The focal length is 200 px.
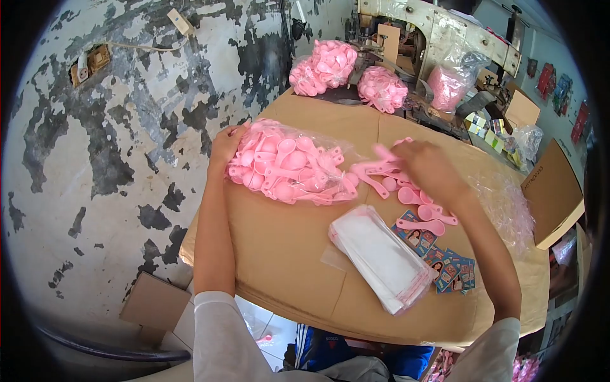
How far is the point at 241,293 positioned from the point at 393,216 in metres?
0.327

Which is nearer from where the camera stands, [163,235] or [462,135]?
[462,135]

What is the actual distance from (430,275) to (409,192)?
0.185 m

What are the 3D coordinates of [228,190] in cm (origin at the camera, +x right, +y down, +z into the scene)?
(-16.8, 0.5, 42.8)

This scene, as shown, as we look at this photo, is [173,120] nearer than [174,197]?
Yes

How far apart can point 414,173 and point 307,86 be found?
50.1 centimetres

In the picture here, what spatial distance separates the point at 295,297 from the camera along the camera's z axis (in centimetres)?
28.6

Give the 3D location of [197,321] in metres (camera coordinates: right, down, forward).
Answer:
(-0.148, 0.191, 0.200)

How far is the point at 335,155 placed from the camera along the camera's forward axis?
42.1 cm

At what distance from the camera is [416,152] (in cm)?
25.6

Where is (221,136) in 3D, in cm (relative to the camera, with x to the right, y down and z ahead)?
(-18.7, -12.0, 41.9)

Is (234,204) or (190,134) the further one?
(190,134)

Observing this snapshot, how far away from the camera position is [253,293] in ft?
0.987

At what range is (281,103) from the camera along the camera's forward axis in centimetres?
59.4

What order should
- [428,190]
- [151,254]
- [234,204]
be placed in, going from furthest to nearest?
[151,254] → [234,204] → [428,190]

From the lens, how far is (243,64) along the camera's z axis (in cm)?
93.9

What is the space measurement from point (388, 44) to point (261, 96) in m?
0.872

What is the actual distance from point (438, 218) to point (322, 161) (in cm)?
28.4

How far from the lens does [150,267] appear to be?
0.717m

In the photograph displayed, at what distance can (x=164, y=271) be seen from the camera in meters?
0.802

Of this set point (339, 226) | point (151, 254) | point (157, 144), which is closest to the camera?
point (339, 226)

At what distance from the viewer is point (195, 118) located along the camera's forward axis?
798mm

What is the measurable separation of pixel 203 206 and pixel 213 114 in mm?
753
